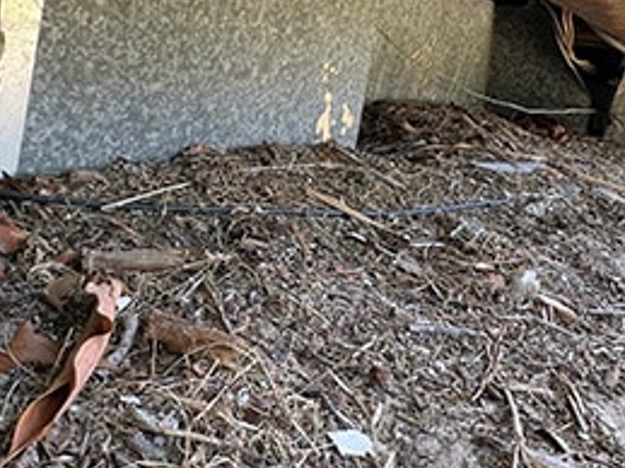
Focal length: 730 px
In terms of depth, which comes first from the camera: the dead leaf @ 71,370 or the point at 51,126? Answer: dead leaf @ 71,370
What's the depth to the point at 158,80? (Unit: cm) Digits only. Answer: 109
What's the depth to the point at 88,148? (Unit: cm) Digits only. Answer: 103
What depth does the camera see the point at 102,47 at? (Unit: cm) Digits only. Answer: 101
